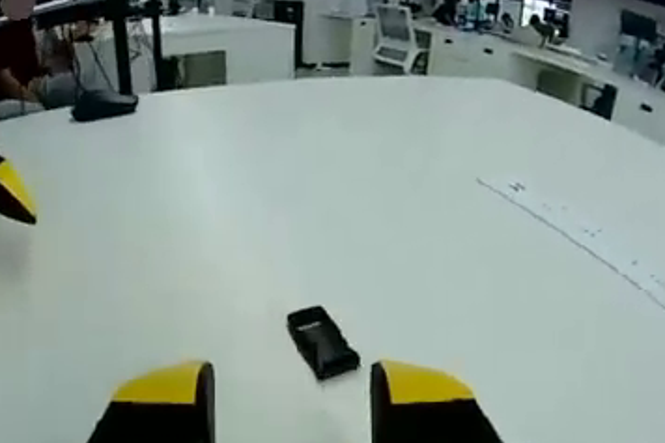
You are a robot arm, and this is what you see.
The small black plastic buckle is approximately 2.0 cm in width.
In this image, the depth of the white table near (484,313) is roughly 18.9 cm.
